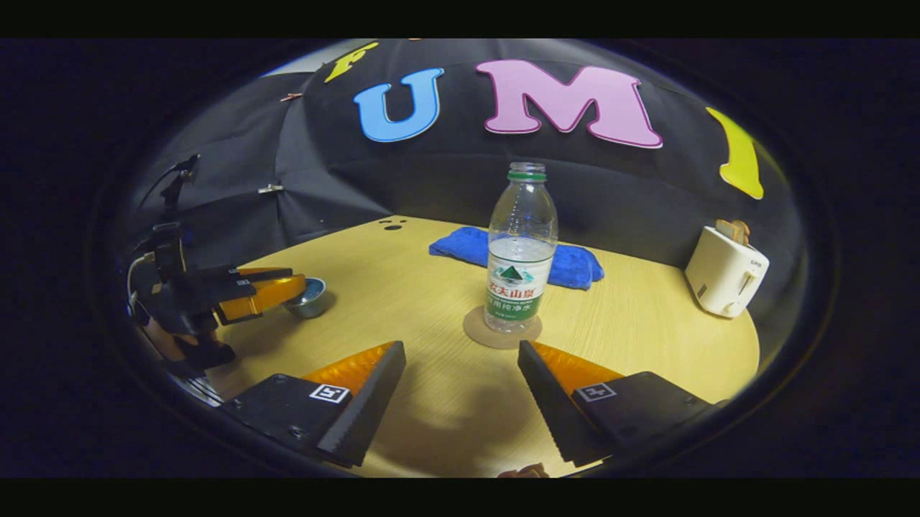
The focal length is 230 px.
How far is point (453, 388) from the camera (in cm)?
18.7
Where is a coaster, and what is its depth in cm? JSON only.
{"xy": [490, 338], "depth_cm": 24.9}
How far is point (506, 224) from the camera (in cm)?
18.7
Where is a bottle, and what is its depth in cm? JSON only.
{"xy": [525, 225], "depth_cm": 18.0}
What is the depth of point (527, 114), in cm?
33.9
